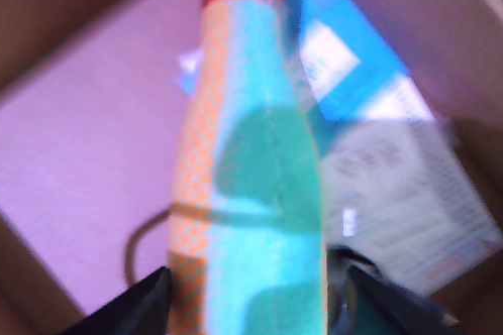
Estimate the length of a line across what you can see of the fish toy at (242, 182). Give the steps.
Physical size: about 4.5 cm
Opposite edges: (174, 182), (320, 182)
Size in the image = 320 - 174 = 146 px
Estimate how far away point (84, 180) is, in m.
0.193
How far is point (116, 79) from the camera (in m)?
0.196
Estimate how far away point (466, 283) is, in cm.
20.5
